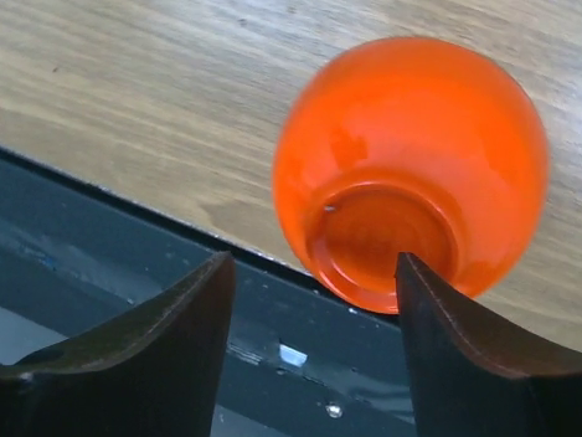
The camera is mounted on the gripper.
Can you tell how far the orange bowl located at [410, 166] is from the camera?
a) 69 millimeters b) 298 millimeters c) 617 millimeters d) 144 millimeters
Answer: d
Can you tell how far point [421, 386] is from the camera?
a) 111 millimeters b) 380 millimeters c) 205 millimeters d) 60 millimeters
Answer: a
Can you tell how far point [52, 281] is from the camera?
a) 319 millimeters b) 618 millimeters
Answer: a
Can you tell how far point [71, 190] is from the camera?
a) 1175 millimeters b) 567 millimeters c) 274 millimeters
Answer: c
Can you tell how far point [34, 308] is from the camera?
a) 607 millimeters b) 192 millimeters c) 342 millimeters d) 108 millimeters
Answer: c
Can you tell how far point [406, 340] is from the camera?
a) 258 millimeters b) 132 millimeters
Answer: b
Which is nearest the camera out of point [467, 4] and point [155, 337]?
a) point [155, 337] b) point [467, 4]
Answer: a
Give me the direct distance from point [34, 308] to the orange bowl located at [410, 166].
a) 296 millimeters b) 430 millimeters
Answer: a
